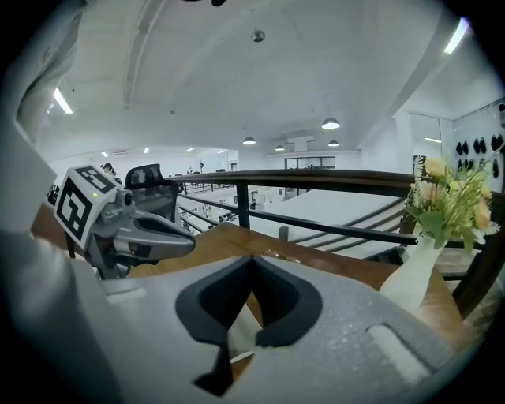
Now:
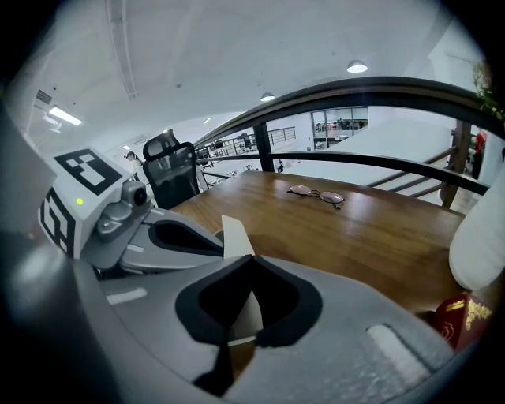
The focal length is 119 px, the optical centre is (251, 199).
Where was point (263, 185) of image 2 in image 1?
[241, 244]
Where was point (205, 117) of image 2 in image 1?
[188, 146]
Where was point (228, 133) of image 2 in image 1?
[212, 182]
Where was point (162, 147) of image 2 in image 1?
[145, 177]
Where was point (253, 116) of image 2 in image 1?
[237, 178]
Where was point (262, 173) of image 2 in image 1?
[239, 229]
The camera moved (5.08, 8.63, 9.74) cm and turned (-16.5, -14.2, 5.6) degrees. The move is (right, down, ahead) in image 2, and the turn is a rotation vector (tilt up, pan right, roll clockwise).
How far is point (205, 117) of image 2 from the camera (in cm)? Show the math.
Same point in image 1: (188, 146)
Lens distortion: too large to triangulate
Depth by eye ≈ 387.8 cm
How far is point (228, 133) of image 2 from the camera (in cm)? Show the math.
Same point in image 1: (212, 182)
Lens distortion: too large to triangulate
Depth by eye ≈ 71.7 cm
